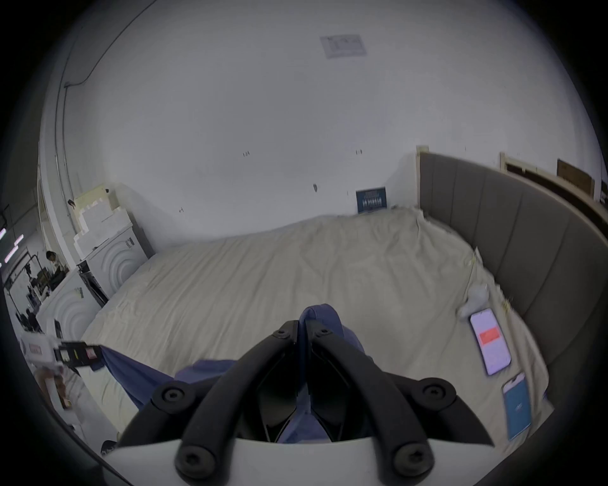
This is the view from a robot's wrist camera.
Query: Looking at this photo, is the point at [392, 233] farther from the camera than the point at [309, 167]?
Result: no
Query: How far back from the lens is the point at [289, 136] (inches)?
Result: about 33.3 inches
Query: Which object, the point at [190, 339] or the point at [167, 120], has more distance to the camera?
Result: the point at [167, 120]
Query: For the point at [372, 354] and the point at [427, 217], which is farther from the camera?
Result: the point at [427, 217]
